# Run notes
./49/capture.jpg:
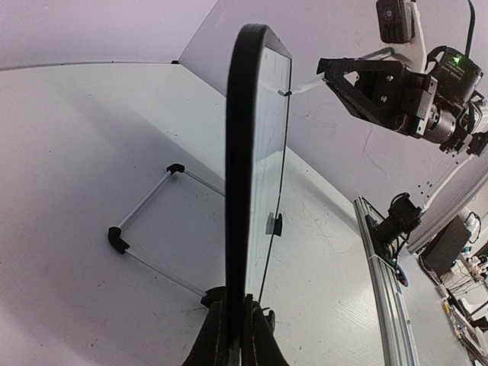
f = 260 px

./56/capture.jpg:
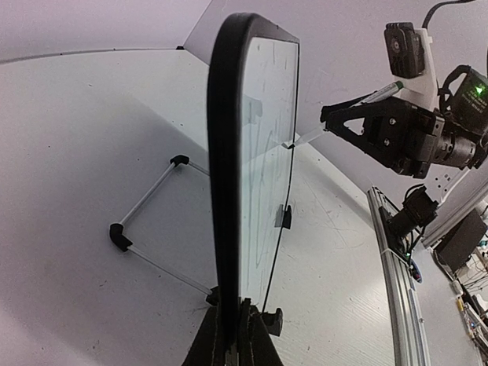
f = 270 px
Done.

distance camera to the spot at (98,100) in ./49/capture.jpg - 346 mm
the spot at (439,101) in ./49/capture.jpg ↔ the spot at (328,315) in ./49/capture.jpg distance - 303 mm
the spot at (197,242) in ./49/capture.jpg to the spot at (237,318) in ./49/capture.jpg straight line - 199 mm
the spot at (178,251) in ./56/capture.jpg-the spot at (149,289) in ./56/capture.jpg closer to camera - The spot at (149,289) in ./56/capture.jpg
